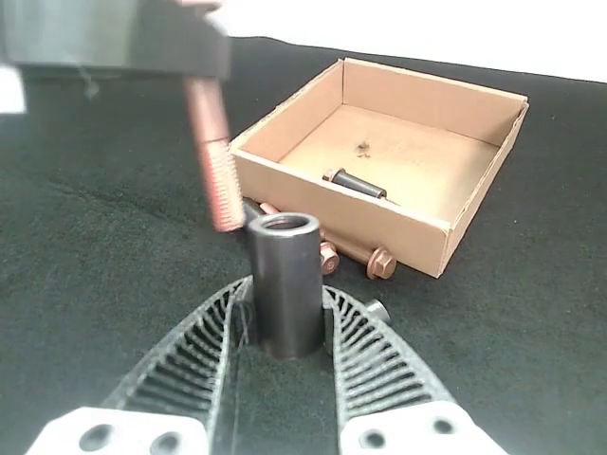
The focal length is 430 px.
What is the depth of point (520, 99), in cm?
32.5
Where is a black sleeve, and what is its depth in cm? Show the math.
Position in the image: (285, 275)
Edge pixels: (280, 212), (294, 357)
Span in the image = √((294 - 280)² + (357 - 212)²) = 146 px
Real span ≈ 3.9 cm
Distance = focal length · real span / span in the image = 430 · 3.9 / 146 = 11.5 cm
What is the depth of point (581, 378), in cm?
20.9
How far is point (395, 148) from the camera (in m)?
0.352
